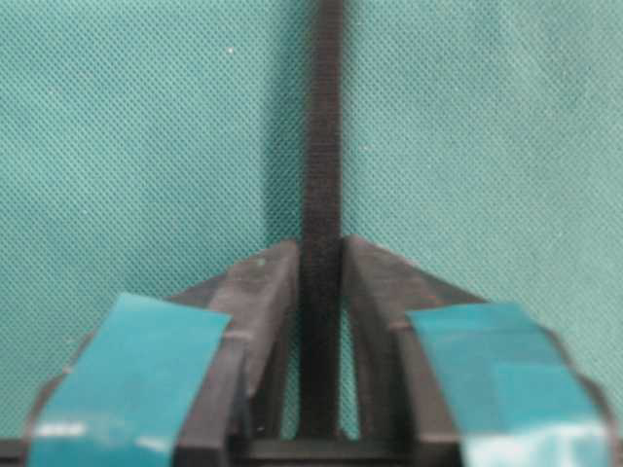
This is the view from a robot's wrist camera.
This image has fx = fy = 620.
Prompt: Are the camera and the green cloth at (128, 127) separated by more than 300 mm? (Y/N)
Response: N.

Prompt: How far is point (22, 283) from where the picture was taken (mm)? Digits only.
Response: 146

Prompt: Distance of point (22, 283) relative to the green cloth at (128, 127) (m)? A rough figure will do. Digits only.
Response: 0.04

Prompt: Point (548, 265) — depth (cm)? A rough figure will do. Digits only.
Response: 14

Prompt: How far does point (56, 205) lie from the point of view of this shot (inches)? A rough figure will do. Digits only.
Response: 6

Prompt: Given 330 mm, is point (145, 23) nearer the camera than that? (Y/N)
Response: Y.

